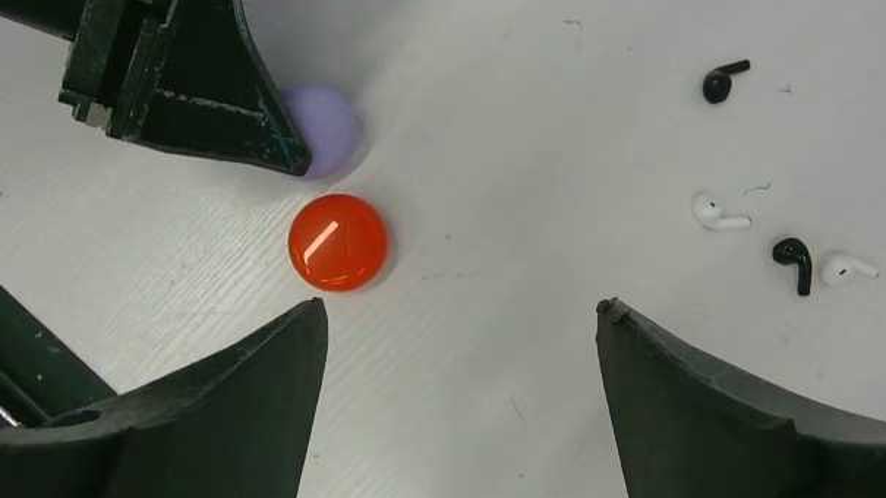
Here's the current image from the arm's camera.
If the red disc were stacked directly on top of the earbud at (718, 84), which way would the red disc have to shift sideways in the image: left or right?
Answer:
right
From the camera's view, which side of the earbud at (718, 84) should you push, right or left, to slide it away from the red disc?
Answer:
left
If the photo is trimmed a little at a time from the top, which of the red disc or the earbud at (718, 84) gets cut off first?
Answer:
the earbud
